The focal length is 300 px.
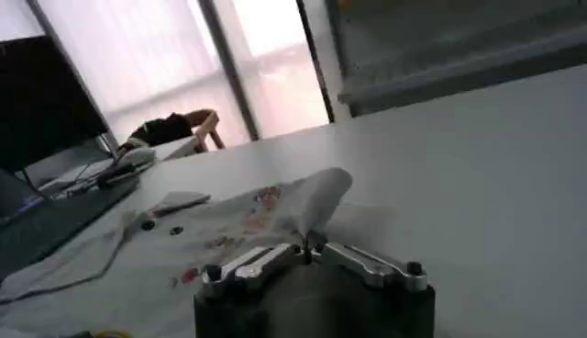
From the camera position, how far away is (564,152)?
0.857ft

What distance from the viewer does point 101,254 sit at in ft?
1.15

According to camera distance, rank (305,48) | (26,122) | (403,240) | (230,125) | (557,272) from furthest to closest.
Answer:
(230,125)
(305,48)
(26,122)
(403,240)
(557,272)

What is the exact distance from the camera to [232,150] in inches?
24.76

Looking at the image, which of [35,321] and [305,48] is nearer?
[35,321]

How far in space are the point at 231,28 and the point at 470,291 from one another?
5.958 feet

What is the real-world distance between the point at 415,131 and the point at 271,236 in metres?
0.26

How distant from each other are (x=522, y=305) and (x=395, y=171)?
188 mm

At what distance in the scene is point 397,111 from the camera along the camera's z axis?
511mm

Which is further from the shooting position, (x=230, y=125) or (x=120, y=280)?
(x=230, y=125)

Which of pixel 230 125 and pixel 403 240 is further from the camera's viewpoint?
pixel 230 125

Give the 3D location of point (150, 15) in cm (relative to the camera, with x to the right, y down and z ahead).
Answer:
(-87.7, -95.5, 180.5)

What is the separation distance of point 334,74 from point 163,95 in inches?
48.70

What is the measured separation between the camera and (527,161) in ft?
0.88

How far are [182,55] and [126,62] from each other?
1.481 feet

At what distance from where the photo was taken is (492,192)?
246mm

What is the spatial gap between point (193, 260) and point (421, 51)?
1.29 metres

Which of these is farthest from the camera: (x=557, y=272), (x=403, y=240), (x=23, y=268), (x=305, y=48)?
(x=305, y=48)

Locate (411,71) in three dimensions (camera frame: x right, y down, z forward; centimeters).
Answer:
(39.3, -35.5, 103.9)

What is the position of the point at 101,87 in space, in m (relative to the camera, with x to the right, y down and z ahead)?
(-1.402, -0.622, 2.155)

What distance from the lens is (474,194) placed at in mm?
251

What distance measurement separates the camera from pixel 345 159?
15.87 inches

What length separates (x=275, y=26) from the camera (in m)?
1.60
